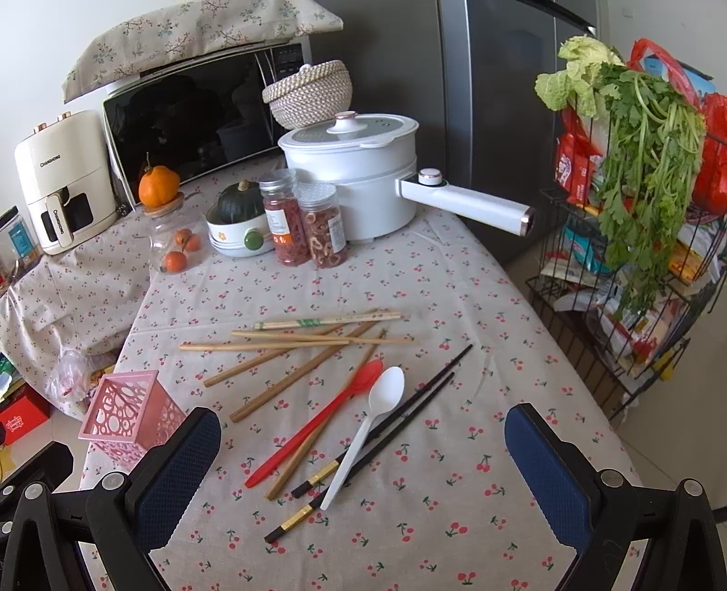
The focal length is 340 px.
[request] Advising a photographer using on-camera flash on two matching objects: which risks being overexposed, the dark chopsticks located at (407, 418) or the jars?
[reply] the dark chopsticks
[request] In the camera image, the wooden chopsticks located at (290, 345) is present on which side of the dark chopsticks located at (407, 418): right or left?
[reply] left
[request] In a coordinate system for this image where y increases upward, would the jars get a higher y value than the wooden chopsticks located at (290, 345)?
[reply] yes
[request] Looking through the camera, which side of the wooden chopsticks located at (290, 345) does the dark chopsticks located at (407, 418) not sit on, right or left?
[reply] left
